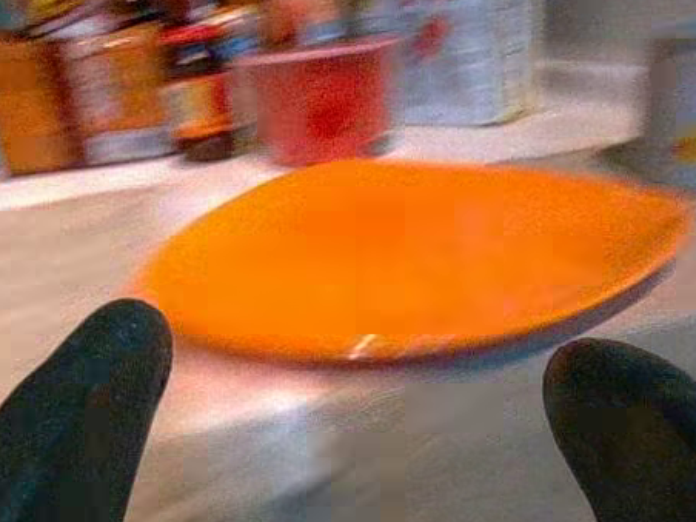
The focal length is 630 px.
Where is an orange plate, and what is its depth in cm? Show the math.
Location: (373, 285)
Edge pixels: (157, 254), (654, 269)
Apparent span = sqrt((654 - 157)^2 + (269 - 254)^2) = 497 px
Physical span ≈ 20.1 cm
Distance = focal length * physical span / apparent span = 630 * 20.1 / 497 = 25.5 cm
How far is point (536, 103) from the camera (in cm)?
53.3
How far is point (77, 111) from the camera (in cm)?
49.8
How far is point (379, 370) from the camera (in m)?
0.20
